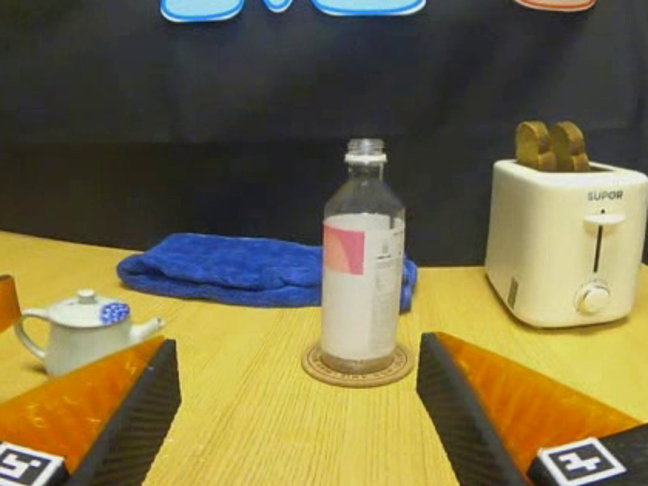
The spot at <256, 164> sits 0.582 m from the camera.
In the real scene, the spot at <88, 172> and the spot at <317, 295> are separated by 0.370 m, point to point.
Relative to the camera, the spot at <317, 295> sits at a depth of 0.463 m.
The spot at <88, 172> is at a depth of 0.595 m.
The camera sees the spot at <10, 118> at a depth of 0.572 m.
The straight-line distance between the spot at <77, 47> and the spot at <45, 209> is 0.268 m.
